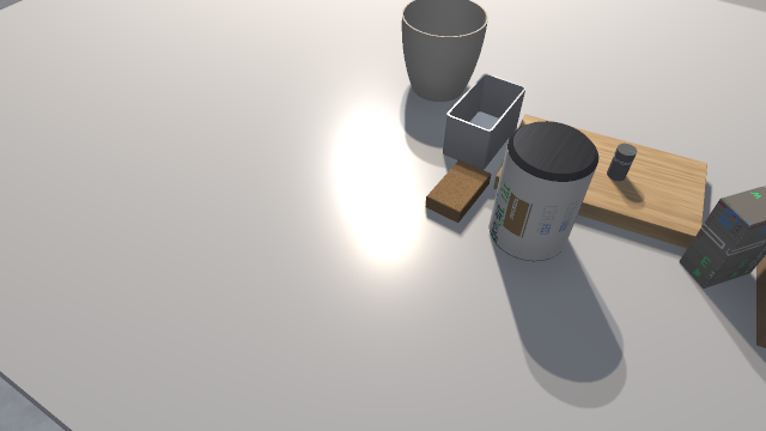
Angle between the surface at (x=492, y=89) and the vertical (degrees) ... 0
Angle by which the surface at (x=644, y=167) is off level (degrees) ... 0
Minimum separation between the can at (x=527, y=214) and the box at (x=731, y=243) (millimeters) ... 102
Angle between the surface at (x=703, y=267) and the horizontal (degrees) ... 90
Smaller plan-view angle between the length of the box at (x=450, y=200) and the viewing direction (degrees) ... 34
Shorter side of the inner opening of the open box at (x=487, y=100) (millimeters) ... 48
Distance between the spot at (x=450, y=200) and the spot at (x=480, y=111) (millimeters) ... 170
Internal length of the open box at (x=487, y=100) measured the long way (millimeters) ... 89
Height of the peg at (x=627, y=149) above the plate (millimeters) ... 34
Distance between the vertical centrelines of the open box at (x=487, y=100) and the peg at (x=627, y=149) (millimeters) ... 148
